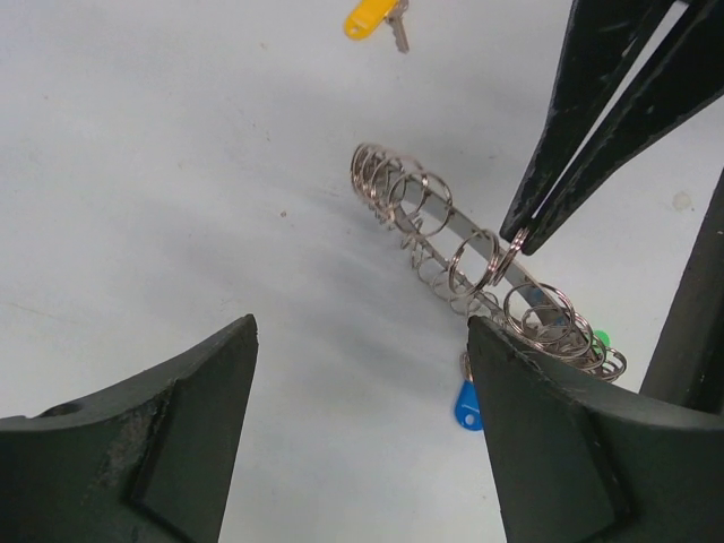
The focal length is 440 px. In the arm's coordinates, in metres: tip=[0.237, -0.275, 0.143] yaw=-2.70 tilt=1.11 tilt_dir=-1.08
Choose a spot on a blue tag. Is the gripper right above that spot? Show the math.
Blue tag: pixel (468, 417)
Spot straight below the gripper: (385, 349)
Gap right in the picture ≈ 0.049 m
Gap up in the picture ≈ -0.042 m
Picture right, in the arm's axes = (cos(yaw), sin(yaw)) = (cos(-2.70), sin(-2.70)) = (-0.904, -0.427)
Picture up, in the arm's axes = (-sin(yaw), cos(yaw)) = (0.427, -0.904)
Move = gap right × picture right + gap up × picture up = 0.049 × (-0.904, -0.427) + (-0.042) × (0.427, -0.904) = (-0.062, 0.017) m
Goal = tip + move = (0.237, -0.275) + (-0.062, 0.017) = (0.175, -0.258) m
Distance to move = √((-0.062)² + 0.017²) = 0.064 m
Lined up (within 0.02 m)? 0.064 ≥ 0.02, so no
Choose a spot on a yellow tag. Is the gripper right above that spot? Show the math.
Yellow tag: pixel (373, 17)
Spot straight below the gripper: (385, 349)
Gap right in the picture ≈ -0.003 m
Gap up in the picture ≈ 0.237 m
Picture right, in the arm's axes = (cos(yaw), sin(yaw)) = (cos(-2.70), sin(-2.70)) = (-0.904, -0.427)
Picture up, in the arm's axes = (-sin(yaw), cos(yaw)) = (0.427, -0.904)
Move = gap right × picture right + gap up × picture up = -0.003 × (-0.904, -0.427) + 0.237 × (0.427, -0.904) = (0.104, -0.213) m
Goal = tip + move = (0.237, -0.275) + (0.104, -0.213) = (0.341, -0.488) m
Distance to move = √(0.104² + (-0.213)²) = 0.237 m
Lined up (within 0.02 m)? 0.237 ≥ 0.02, so no
